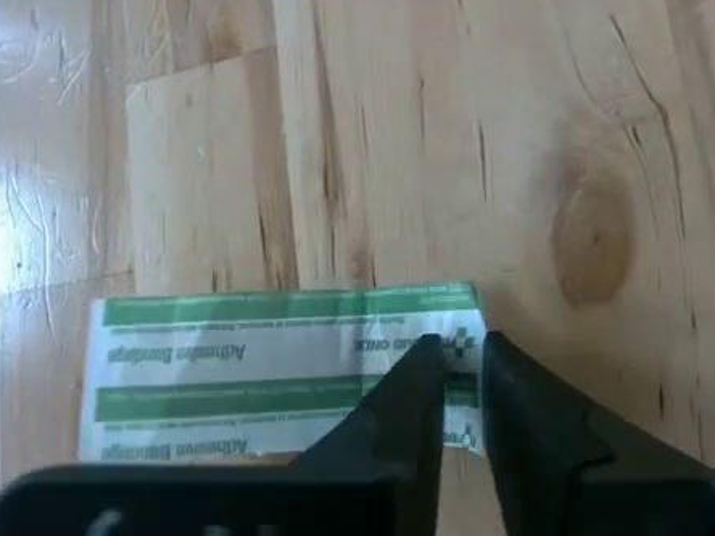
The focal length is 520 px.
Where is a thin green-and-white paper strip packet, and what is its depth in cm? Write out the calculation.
Position in the image: (229, 375)
Endpoints: (279, 293), (284, 451)
Apparent size = √((284 - 279)² + (451 - 293)²) = 158 px
Real size ≈ 2.8 cm
Depth = focal length · real size / apparent size = 520 · 2.8 / 158 = 9.2 cm
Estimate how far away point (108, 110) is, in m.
0.10
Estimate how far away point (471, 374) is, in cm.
8.6
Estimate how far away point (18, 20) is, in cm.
11.3
